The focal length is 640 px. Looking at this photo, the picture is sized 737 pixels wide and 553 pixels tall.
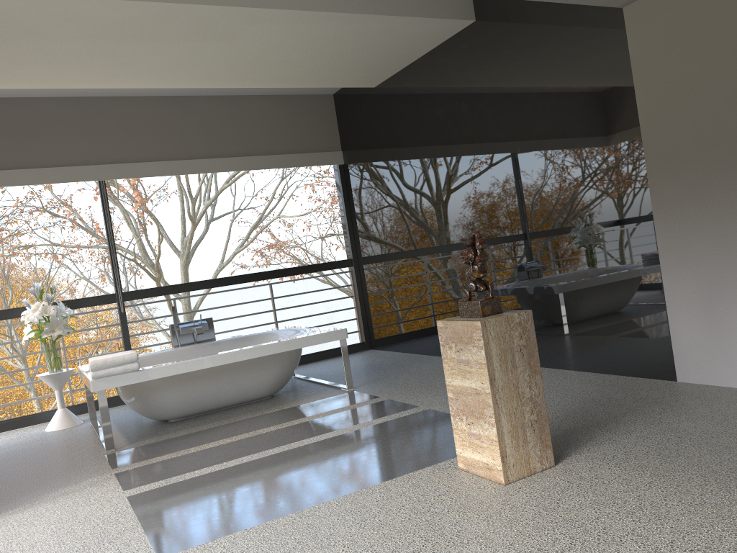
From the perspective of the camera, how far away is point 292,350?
526cm

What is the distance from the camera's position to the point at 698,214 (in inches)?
144

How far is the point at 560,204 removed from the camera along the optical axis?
456cm

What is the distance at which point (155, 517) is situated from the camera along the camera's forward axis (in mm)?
2929

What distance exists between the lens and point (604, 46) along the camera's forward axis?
13.3 ft

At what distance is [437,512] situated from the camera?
2.51 metres

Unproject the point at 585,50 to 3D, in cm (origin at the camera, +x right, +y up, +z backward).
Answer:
(142, 144, -418)

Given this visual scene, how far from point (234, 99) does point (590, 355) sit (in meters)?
4.53

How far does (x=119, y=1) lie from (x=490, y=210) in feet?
10.1

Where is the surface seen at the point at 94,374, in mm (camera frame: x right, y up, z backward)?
(-1849, -706, -4309)

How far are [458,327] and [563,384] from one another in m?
1.82

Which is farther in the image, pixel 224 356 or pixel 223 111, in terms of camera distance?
pixel 223 111

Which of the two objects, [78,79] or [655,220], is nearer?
[655,220]

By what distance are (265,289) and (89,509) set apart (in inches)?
217

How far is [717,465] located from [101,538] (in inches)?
102

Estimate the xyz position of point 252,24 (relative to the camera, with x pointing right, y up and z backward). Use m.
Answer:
(-0.81, 1.73, -4.49)

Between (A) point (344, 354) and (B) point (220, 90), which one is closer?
(A) point (344, 354)

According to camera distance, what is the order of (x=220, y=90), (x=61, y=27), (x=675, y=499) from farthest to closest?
(x=220, y=90)
(x=61, y=27)
(x=675, y=499)

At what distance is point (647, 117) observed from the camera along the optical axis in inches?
152

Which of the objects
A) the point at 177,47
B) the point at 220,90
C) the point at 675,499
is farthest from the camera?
the point at 220,90

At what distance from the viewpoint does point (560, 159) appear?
4507 millimetres

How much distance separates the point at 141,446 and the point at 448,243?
10.1ft

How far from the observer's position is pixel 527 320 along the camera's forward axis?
2.78 m
